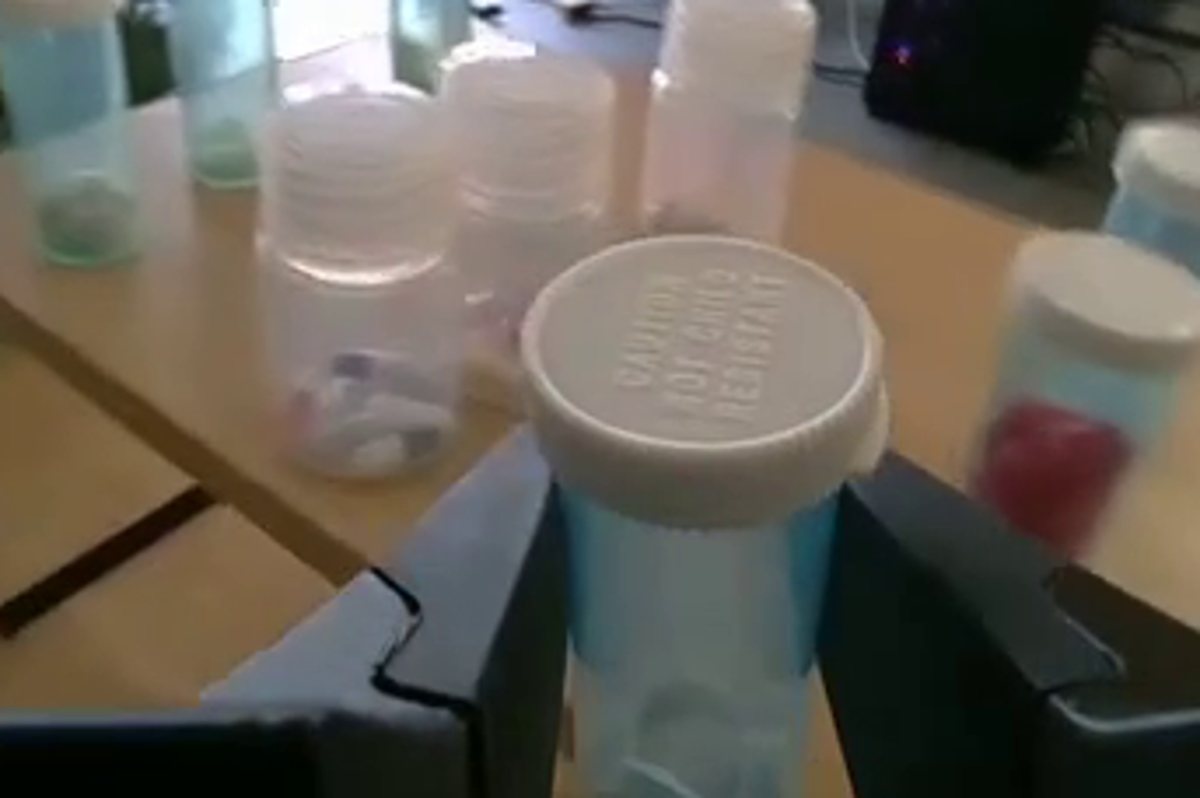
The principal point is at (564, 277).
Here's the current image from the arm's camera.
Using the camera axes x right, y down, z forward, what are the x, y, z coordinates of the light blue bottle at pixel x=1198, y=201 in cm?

[10.0, -1.2, 18.4]

